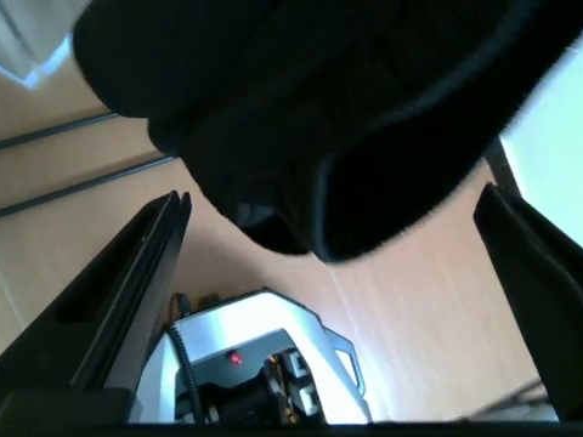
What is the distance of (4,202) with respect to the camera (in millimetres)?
1033

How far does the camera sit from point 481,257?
151.8 cm

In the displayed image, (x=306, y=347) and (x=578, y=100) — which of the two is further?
(x=578, y=100)

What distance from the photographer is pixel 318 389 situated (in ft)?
3.252

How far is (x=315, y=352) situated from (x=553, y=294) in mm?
877

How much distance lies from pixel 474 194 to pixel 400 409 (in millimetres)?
854

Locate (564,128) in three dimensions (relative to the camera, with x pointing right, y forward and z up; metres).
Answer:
(0.922, 1.312, 0.306)

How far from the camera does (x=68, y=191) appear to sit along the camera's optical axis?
3.528ft

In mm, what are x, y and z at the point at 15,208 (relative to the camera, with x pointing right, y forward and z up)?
(-706, 1030, 26)

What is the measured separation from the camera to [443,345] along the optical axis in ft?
4.625

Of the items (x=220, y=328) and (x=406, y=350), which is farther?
(x=406, y=350)

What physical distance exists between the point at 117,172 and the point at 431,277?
109.5cm

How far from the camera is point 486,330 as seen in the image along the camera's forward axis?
148.1cm

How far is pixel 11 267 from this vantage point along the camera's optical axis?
101.3 cm

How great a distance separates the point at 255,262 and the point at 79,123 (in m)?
0.628

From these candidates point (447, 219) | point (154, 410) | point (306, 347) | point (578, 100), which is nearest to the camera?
point (154, 410)

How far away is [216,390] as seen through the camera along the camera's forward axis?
92.8 centimetres

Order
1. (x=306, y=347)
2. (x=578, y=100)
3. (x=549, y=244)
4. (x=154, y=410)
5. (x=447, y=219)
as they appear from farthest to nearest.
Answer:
(x=447, y=219) → (x=578, y=100) → (x=306, y=347) → (x=154, y=410) → (x=549, y=244)

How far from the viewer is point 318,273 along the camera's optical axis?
1290 millimetres

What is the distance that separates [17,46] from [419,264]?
1.327 metres

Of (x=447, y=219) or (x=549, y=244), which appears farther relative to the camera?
(x=447, y=219)

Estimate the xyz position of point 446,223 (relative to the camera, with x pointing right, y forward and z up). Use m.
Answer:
(0.584, 1.488, -0.020)

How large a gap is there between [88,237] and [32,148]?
276 millimetres
